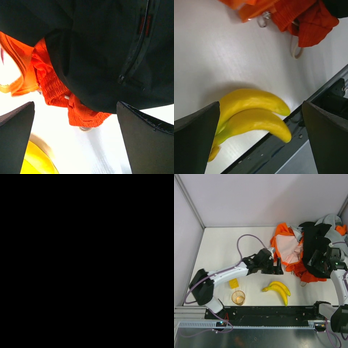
Operator: what sideways move puts the gripper in line with the orange ribbed hem at x=64, y=94? (Unit: centimetres)
Robot: left: 2.1 centimetres
Operator: Please tell me the depth of the orange ribbed hem at x=64, y=94 as seen from the camera. (Unit: centimetres)
Robot: 26.2 centimetres
